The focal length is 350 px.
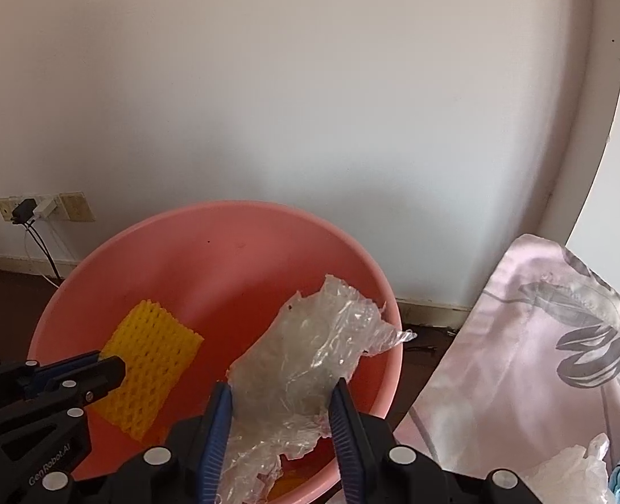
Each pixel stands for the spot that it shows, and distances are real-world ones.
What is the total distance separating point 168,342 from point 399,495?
0.16 m

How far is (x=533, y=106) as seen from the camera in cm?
44.0

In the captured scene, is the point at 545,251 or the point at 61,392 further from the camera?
the point at 545,251

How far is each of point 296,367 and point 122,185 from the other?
2.372 feet

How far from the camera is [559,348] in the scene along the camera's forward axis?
7.77 inches

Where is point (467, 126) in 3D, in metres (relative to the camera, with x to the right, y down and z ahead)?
(0.251, -0.206, 0.496)

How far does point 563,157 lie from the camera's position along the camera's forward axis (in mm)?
471

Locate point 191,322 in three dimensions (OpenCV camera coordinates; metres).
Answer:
(-0.108, 0.063, 0.301)

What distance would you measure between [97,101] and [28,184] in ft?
1.29

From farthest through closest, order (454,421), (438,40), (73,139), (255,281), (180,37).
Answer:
(73,139), (180,37), (438,40), (255,281), (454,421)

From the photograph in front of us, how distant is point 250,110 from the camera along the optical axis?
0.55m

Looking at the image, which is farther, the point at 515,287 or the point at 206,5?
the point at 206,5

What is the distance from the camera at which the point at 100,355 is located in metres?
0.17

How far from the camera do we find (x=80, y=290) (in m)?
0.21

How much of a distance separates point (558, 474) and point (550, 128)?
526 millimetres

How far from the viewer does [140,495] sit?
54mm

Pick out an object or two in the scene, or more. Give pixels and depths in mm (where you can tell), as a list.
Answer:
- crumpled clear film (306,362)
- floral cloth (533,334): 204 mm
- white wad (567,488)

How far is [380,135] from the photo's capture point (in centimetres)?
54.1
